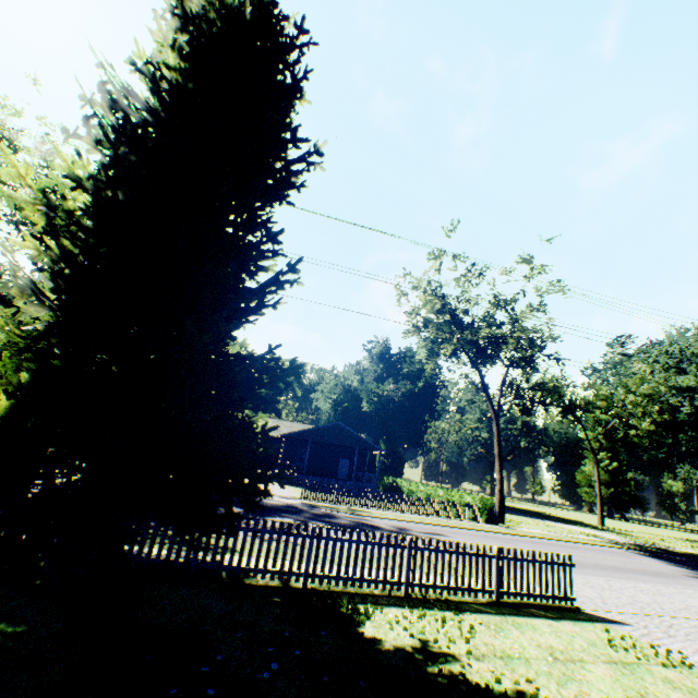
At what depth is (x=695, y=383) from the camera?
2122 inches

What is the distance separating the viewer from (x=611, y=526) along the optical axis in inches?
1784

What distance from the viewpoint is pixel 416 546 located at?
29.0 ft

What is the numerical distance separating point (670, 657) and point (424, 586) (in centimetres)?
501

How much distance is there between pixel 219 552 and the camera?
925 cm

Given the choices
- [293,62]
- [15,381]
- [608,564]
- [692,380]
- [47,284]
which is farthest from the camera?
[692,380]

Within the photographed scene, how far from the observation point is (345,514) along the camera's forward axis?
20.1 metres

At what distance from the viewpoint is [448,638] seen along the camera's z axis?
253 inches

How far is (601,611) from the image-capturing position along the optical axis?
9555 millimetres

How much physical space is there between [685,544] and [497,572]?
41193 mm

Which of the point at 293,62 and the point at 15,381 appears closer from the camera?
the point at 15,381

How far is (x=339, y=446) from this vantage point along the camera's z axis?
40.8 meters

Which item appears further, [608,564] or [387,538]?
[608,564]

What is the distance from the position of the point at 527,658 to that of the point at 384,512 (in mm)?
17766

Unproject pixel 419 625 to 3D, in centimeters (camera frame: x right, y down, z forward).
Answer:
(139, 548, 691)

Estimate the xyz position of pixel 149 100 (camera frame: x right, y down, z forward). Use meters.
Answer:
(-4.33, -5.39, 7.59)

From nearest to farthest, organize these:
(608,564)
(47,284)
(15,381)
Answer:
(15,381), (47,284), (608,564)

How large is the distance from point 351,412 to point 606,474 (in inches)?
2078

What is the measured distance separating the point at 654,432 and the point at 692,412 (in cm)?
2232

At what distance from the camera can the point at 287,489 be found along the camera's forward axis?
96.6 feet

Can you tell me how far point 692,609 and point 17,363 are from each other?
18.4m

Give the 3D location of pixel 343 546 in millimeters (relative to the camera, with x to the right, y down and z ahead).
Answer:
(-146, 4812, 8484)
